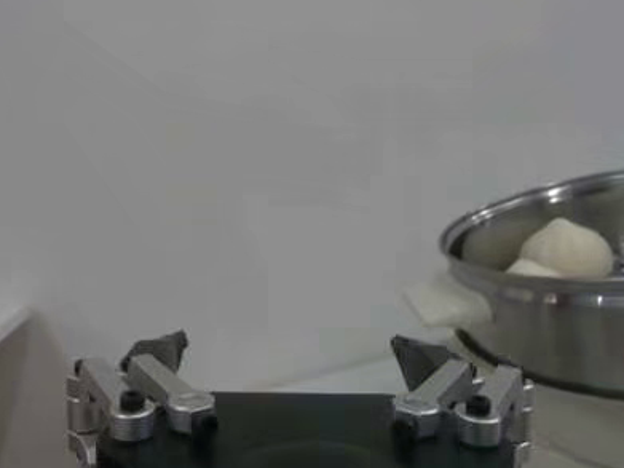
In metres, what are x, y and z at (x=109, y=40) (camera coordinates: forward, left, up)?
(0.643, 0.260, 0.247)

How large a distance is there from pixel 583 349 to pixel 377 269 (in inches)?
16.25

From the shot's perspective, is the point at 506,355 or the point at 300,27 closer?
the point at 506,355

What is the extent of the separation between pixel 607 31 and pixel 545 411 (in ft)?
1.762

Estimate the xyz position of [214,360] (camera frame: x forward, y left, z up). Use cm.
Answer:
(73.2, 13.7, -17.5)

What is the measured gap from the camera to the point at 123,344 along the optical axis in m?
0.718

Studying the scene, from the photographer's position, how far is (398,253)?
726 mm

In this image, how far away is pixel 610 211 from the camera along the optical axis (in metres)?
0.527

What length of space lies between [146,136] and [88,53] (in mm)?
127

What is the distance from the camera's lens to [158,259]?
2.295 feet

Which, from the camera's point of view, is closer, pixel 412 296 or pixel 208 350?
pixel 412 296

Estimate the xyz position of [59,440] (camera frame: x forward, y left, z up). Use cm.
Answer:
(74.0, 36.6, -29.8)

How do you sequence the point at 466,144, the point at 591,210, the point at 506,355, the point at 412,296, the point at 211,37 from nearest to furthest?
1. the point at 506,355
2. the point at 412,296
3. the point at 591,210
4. the point at 211,37
5. the point at 466,144

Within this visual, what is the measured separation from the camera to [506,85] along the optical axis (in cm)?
69.2

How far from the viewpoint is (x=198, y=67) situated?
658 millimetres

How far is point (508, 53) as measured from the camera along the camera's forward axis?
0.684 meters

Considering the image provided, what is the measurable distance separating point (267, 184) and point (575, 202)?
1.171 feet

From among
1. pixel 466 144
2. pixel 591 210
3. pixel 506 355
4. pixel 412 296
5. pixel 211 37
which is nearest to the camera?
pixel 506 355

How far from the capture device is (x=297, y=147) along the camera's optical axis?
2.256ft

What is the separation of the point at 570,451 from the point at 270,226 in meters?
0.438

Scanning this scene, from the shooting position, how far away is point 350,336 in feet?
2.435

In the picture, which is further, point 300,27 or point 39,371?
point 39,371

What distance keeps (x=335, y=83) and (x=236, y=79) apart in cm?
12.8
